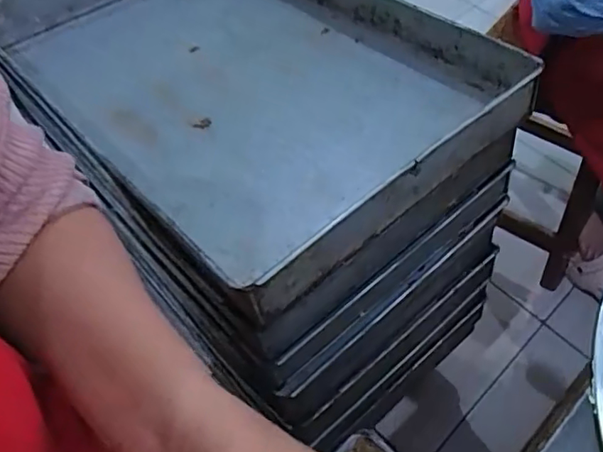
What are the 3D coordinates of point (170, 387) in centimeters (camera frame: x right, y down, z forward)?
(-6.2, 7.8, 28.5)

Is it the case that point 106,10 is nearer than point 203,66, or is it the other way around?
point 203,66

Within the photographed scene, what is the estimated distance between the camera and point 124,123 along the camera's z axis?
0.651m

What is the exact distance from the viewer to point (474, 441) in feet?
3.441

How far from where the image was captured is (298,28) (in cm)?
74.6

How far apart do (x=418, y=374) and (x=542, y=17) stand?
2.439 feet

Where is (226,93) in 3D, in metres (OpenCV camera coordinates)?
(-0.086, -0.158, 0.671)

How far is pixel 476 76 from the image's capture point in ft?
1.918

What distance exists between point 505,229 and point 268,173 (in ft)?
2.405

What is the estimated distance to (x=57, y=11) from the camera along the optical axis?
83.5cm

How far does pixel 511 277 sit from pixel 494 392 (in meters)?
0.246

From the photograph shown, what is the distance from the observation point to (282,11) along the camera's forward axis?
2.577 ft

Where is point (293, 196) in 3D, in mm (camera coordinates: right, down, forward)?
(-6, -29, 531)

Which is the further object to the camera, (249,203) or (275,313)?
(249,203)

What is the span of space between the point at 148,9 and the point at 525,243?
2.727 feet

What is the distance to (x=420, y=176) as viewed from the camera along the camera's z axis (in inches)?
18.46

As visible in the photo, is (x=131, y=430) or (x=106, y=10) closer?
(x=131, y=430)

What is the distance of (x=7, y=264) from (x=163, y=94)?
385 millimetres

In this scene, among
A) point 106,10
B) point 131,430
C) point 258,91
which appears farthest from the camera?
point 106,10

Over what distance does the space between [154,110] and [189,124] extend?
0.190 feet

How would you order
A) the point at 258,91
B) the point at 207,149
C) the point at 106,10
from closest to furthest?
the point at 207,149
the point at 258,91
the point at 106,10

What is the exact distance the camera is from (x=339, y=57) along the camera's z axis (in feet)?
2.272

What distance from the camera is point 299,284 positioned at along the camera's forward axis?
1.434 ft
